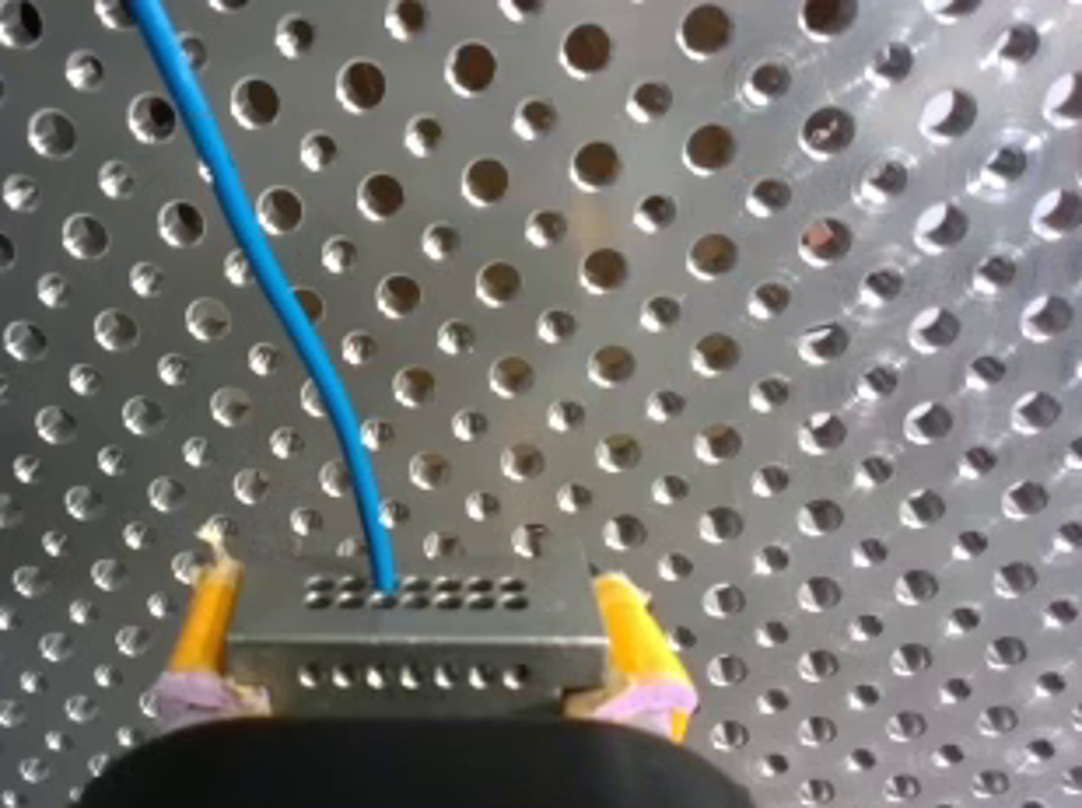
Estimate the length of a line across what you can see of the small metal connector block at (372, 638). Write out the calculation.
Real span ~ 4.3 cm
Endpoints: (229, 638), (604, 638)
Apparent span = 604 - 229 = 375 px
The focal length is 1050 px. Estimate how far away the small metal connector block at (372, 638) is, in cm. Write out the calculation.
Distance = focal length * real span / apparent span = 1050 * 4.3 / 375 = 12.0 cm
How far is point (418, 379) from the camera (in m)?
0.22
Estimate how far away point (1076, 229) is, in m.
0.19
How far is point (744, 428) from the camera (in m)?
0.21
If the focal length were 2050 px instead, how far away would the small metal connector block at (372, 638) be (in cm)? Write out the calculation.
Distance = focal length * real span / apparent span = 2050 * 4.3 / 375 = 23.5 cm
